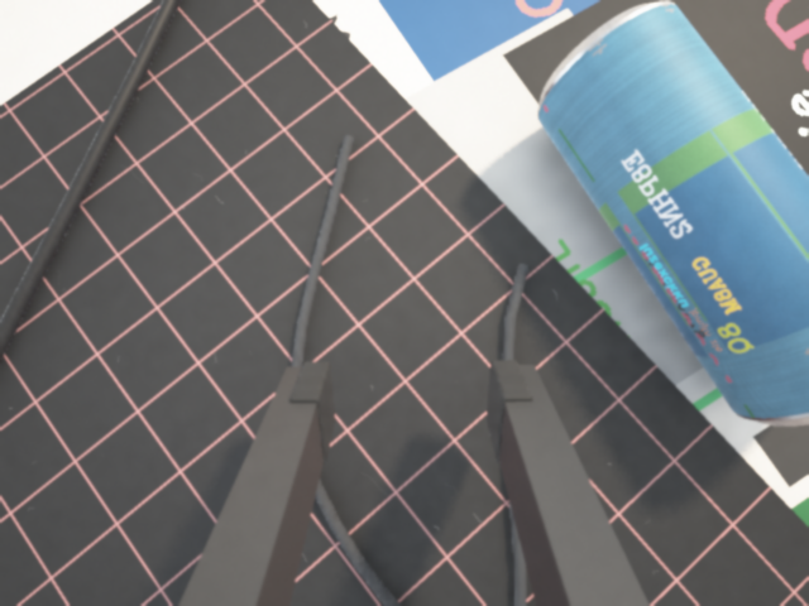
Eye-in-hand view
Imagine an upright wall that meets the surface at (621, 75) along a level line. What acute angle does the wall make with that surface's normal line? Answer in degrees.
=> approx. 32 degrees
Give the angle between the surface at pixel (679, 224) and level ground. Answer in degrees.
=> approx. 54 degrees
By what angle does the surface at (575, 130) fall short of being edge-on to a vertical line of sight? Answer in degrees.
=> approx. 14 degrees
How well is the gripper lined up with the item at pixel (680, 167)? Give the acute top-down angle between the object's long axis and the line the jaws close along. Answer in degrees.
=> approx. 62 degrees
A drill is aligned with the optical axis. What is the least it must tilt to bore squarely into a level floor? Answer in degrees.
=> approx. 10 degrees
